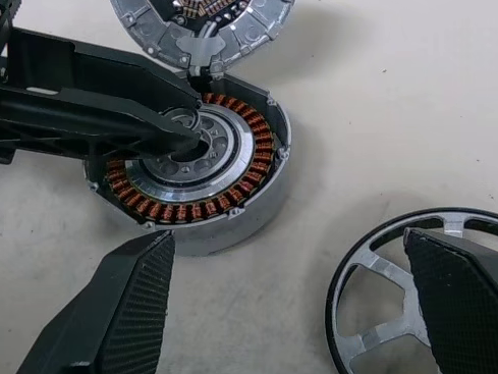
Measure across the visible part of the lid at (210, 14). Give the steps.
Real size ≈ 8.3 cm
Endpoints: (117, 14), (287, 14)
Apparent size = 287 - 117 = 170 px
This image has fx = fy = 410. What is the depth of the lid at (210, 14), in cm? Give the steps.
Depth = focal length · real size / apparent size = 410 · 8.3 / 170 = 20.0 cm
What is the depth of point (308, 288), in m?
0.168
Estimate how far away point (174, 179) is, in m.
0.175
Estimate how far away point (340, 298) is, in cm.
16.4
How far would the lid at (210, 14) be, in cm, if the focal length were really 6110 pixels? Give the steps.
Depth = focal length · real size / apparent size = 6110 · 8.3 / 170 = 298.3 cm
